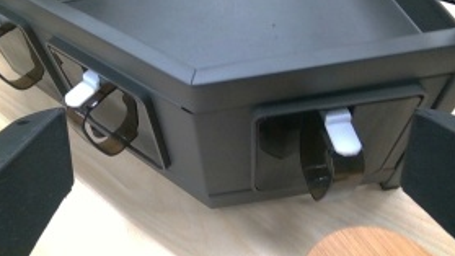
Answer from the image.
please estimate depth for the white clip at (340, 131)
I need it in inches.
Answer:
approx. 6.0 in
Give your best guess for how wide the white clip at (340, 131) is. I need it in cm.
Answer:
approx. 1.2 cm
